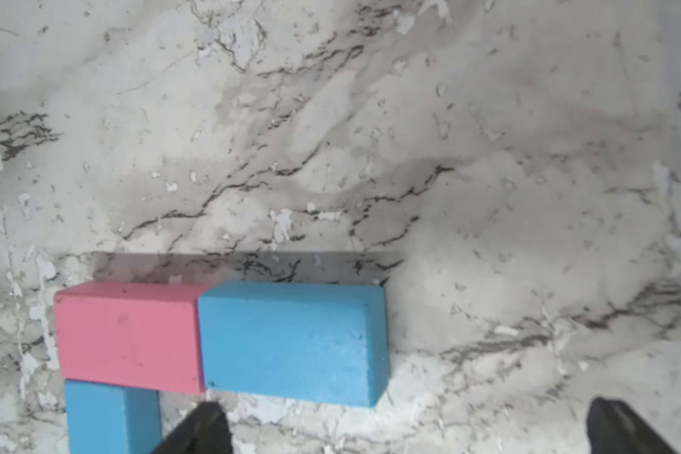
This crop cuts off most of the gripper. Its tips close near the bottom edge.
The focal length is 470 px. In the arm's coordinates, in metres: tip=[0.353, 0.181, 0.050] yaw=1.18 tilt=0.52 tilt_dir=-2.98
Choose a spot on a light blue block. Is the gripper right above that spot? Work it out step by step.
Light blue block: pixel (113, 416)
Going straight down, the gripper lands at: (443, 347)
Offset right in the picture ≈ -0.112 m
Offset up in the picture ≈ -0.032 m
Picture right, in the arm's axes = (cos(yaw), sin(yaw)) = (cos(1.18), sin(1.18)) = (0.381, 0.925)
Picture up, in the arm's axes = (-sin(yaw), cos(yaw)) = (-0.925, 0.381)
Move = offset right * picture right + offset up * picture up = -0.112 * (0.381, 0.925) + (-0.032) * (-0.925, 0.381) = (-0.013, -0.116) m
Target = tip + move = (0.353, 0.181) + (-0.013, -0.116) = (0.340, 0.065) m
Length of the move = sqrt((-0.013)^2 + (-0.116)^2) = 0.117 m
Lined up (within 0.02 m)? 0.117 >= 0.02, so no
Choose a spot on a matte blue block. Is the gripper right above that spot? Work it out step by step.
Matte blue block: pixel (290, 340)
Going straight down, the gripper lands at: (443, 347)
Offset right in the picture ≈ -0.042 m
Offset up in the picture ≈ 0.002 m
Picture right, in the arm's axes = (cos(yaw), sin(yaw)) = (cos(1.18), sin(1.18)) = (0.381, 0.925)
Picture up, in the arm's axes = (-sin(yaw), cos(yaw)) = (-0.925, 0.381)
Move = offset right * picture right + offset up * picture up = -0.042 * (0.381, 0.925) + 0.002 * (-0.925, 0.381) = (-0.018, -0.038) m
Target = tip + move = (0.353, 0.181) + (-0.018, -0.038) = (0.335, 0.143) m
Length of the move = sqrt((-0.018)^2 + (-0.038)^2) = 0.042 m
Lined up (within 0.02 m)? 0.042 >= 0.02, so no
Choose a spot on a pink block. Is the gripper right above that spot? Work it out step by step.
Pink block: pixel (127, 329)
Going straight down, the gripper lands at: (443, 347)
Offset right in the picture ≈ -0.103 m
Offset up in the picture ≈ -0.002 m
Picture right, in the arm's axes = (cos(yaw), sin(yaw)) = (cos(1.18), sin(1.18)) = (0.381, 0.925)
Picture up, in the arm's axes = (-sin(yaw), cos(yaw)) = (-0.925, 0.381)
Move = offset right * picture right + offset up * picture up = -0.103 * (0.381, 0.925) + (-0.002) * (-0.925, 0.381) = (-0.037, -0.096) m
Target = tip + move = (0.353, 0.181) + (-0.037, -0.096) = (0.316, 0.085) m
Length of the move = sqrt((-0.037)^2 + (-0.096)^2) = 0.103 m
Lined up (within 0.02 m)? 0.103 >= 0.02, so no
